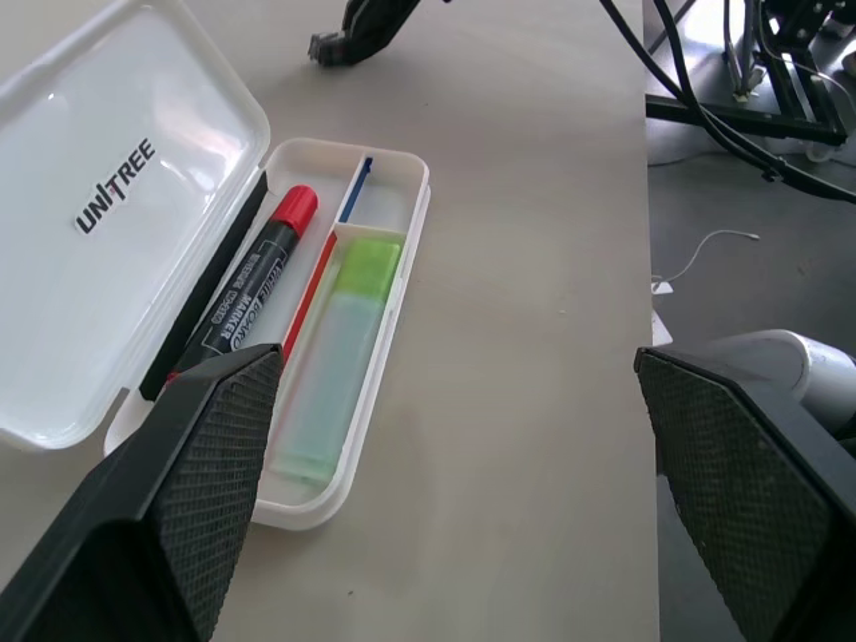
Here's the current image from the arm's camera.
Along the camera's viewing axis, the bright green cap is 0.252 m out.
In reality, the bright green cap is 0.026 m wide.
